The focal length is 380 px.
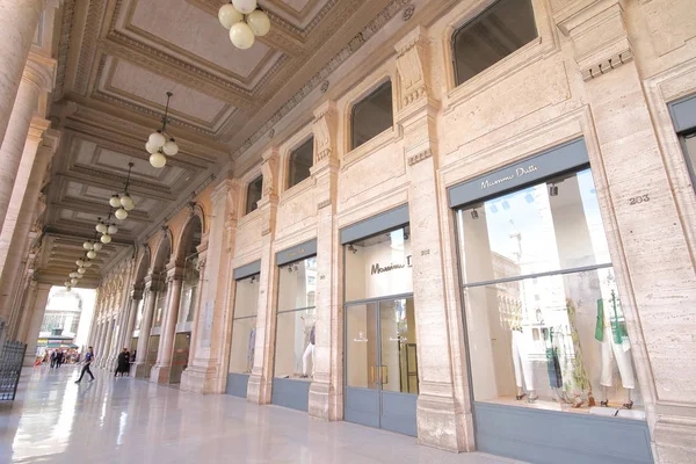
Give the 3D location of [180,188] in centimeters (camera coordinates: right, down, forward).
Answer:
(-679, -176, 1532)

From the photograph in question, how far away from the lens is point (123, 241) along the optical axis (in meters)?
21.1

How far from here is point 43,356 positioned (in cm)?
3350

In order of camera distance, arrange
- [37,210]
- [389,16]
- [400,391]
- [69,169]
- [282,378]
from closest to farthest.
[400,391] → [389,16] → [282,378] → [37,210] → [69,169]

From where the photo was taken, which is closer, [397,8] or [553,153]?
[553,153]

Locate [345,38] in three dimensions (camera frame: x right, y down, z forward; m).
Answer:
(-0.06, -3.95, 7.74)

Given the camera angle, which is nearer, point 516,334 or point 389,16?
point 516,334

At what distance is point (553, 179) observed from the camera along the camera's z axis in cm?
462

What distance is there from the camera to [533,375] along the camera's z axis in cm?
473

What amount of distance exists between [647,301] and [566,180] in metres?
1.70

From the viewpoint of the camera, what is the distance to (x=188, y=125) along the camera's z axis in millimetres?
11219

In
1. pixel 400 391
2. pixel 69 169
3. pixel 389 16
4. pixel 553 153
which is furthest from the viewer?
pixel 69 169

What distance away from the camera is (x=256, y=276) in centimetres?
1039

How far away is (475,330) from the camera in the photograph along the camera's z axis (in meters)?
5.11

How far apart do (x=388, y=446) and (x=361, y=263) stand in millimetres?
3266

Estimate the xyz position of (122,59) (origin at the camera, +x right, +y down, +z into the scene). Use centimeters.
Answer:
(-509, -388, 852)

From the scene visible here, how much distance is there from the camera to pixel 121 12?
7316mm

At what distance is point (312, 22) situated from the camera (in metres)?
7.53

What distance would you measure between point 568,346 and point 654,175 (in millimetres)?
2159

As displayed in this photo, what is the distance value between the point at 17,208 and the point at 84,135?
16.5 feet

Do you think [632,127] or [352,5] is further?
[352,5]

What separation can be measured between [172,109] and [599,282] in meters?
10.7

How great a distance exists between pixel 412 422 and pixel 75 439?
14.9 ft
